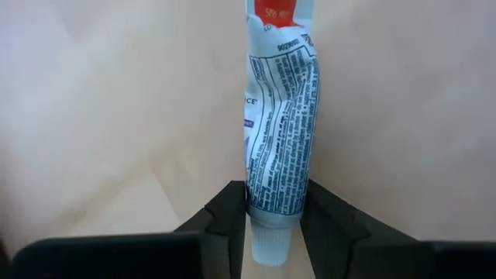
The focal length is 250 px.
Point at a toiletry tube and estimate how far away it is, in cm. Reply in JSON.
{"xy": [278, 125], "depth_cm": 8.8}
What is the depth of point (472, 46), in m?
0.099
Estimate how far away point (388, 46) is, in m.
0.108
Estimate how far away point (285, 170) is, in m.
0.088
